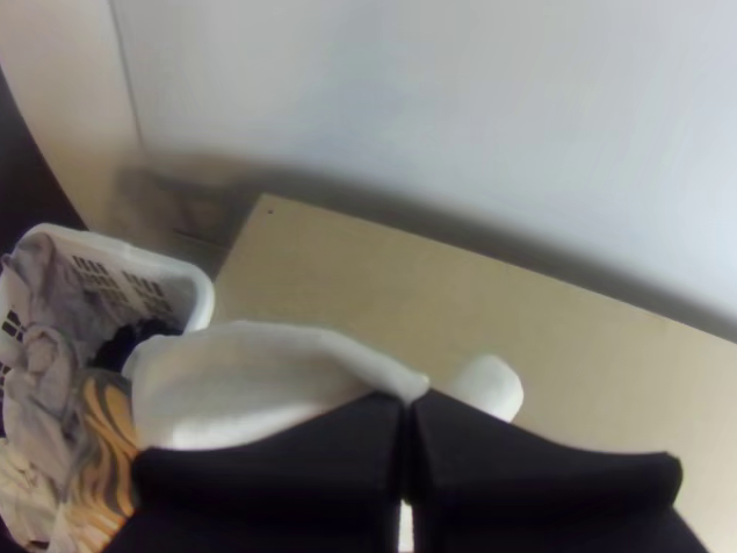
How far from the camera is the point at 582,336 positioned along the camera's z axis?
46.6 centimetres

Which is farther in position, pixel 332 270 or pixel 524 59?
pixel 332 270

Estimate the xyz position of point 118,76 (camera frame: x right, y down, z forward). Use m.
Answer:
(-0.468, -0.368, 0.565)

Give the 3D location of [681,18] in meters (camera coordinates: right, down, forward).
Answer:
(0.320, -0.281, 0.256)

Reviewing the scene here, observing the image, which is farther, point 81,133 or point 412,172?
point 81,133

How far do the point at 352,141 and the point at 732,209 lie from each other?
0.59 m

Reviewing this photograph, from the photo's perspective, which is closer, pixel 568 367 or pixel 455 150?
pixel 568 367

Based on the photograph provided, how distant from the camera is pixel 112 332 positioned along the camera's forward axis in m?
0.54

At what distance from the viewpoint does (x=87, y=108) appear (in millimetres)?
662

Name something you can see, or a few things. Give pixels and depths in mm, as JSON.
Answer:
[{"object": "laundry basket", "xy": [187, 279], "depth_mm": 452}]

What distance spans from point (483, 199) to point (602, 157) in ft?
0.62

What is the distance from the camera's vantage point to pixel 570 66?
36.5cm

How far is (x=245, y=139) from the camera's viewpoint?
2.043 ft

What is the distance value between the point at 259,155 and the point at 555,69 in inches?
18.83

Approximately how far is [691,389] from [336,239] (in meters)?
0.56

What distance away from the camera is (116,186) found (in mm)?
874

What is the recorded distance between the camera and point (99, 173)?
854 millimetres

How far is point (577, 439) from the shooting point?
393 millimetres
